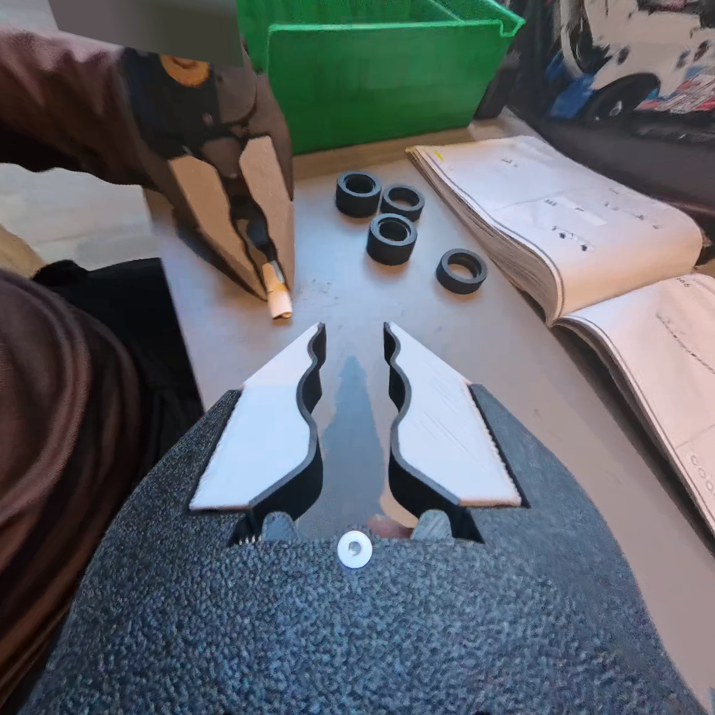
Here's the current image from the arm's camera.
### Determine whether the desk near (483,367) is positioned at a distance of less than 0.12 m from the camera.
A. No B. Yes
A

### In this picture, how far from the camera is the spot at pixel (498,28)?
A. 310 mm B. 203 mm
A

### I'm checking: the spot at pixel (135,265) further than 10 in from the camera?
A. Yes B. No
A

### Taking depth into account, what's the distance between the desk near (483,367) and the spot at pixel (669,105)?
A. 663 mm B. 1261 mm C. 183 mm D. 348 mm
D

